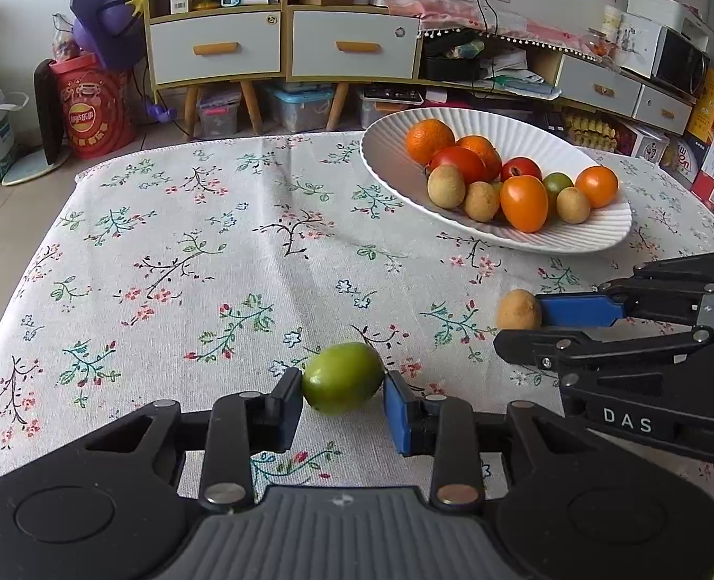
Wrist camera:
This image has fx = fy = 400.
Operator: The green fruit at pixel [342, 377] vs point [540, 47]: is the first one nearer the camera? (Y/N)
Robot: Y.
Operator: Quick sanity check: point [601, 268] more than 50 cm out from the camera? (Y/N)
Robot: N.
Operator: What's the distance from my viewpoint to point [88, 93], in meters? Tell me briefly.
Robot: The z-distance from the camera to point [88, 93] is 0.863 m.
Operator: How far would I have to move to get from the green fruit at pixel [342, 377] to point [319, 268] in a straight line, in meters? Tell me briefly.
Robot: The real-world distance between the green fruit at pixel [342, 377] and point [319, 268] is approximately 0.100 m.
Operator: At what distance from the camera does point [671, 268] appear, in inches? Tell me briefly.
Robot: From the lens, point [671, 268] is about 6.1 in away.
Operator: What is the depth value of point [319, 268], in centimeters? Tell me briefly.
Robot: From the viewpoint of this photo, point [319, 268] is 23.0 cm away.
